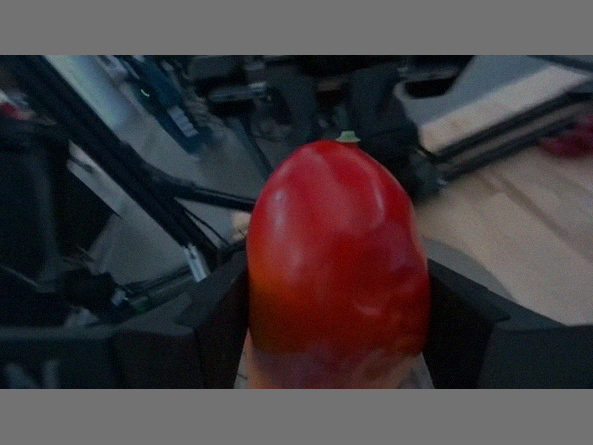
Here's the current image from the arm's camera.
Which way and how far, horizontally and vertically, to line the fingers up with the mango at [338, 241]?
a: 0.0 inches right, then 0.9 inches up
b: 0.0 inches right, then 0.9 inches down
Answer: a
